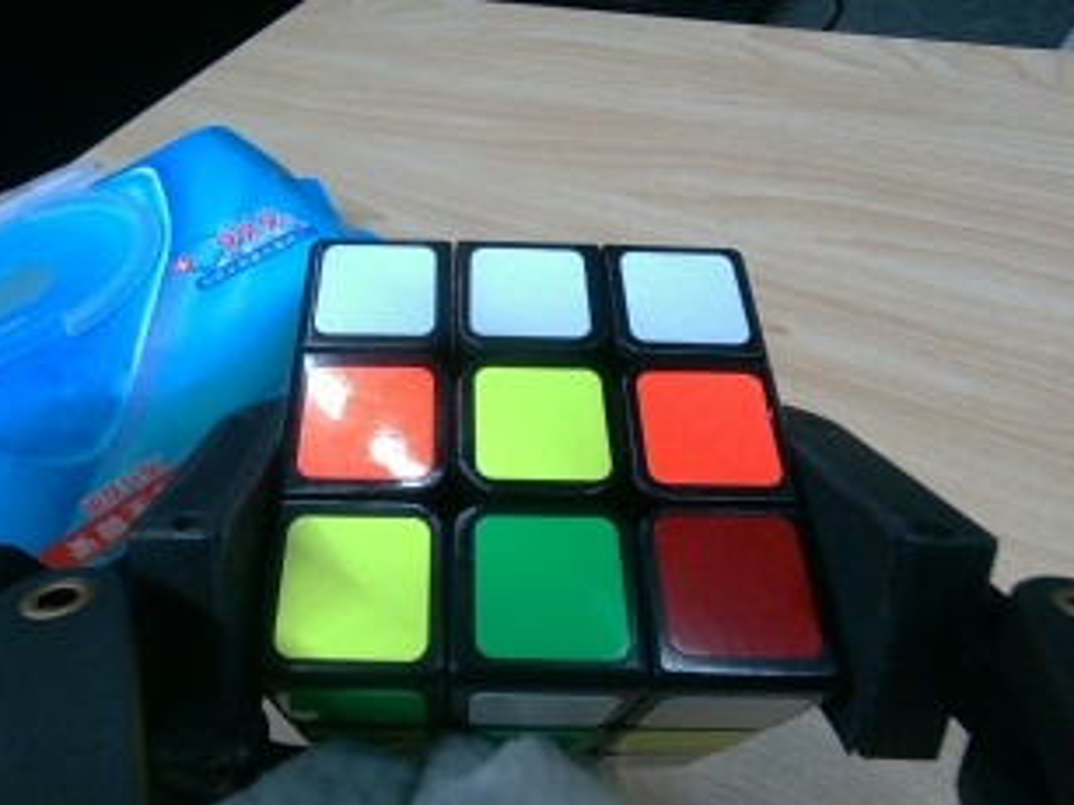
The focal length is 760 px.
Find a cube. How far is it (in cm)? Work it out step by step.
Location: (543, 474)
Opposite edges: (286, 490), (804, 510)
Size in pixels = sqrt((804 - 286)^2 + (510 - 490)^2) = 518 px
Actual size ≈ 4.9 cm
Distance from the camera = focal length * actual size / size in pixels = 760 * 4.9 / 518 = 7.2 cm
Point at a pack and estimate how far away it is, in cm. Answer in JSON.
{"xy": [33, 369], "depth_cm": 21.3}
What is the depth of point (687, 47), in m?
0.37
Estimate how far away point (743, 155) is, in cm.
30.9
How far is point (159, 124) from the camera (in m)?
0.46
